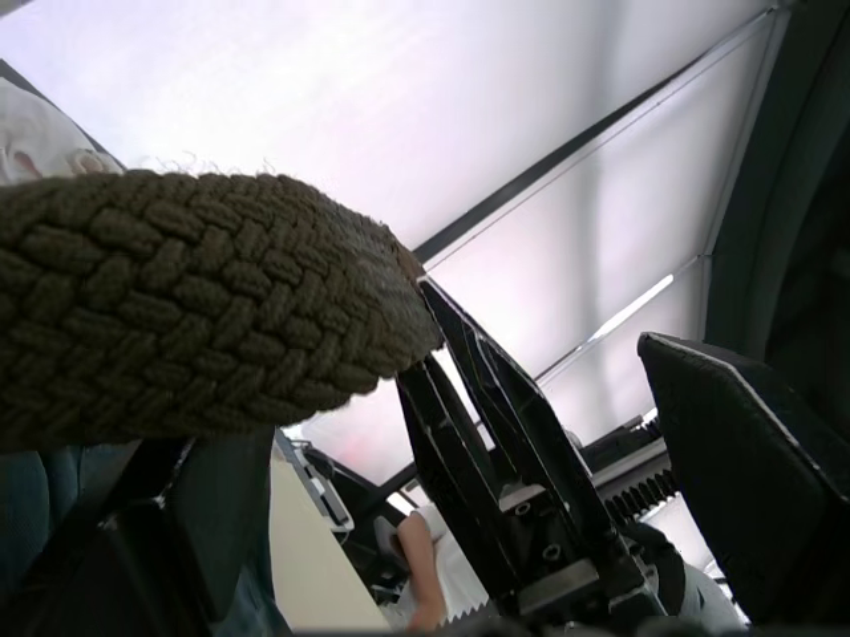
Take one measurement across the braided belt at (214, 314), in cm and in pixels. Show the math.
Real size ≈ 3.3 cm
Opposite edges: (203, 175), (224, 433)
Size in the image = √((224 - 203)² + (433 - 175)²) = 259 px
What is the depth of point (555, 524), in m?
0.126
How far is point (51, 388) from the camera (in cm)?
6.1
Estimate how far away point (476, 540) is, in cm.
13.3
